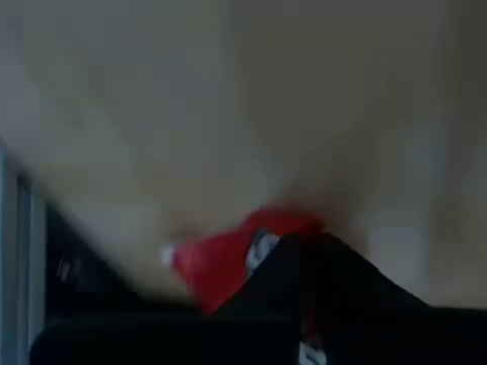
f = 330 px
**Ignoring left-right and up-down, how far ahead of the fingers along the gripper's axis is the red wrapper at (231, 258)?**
0.6cm

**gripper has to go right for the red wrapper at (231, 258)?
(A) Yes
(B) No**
B

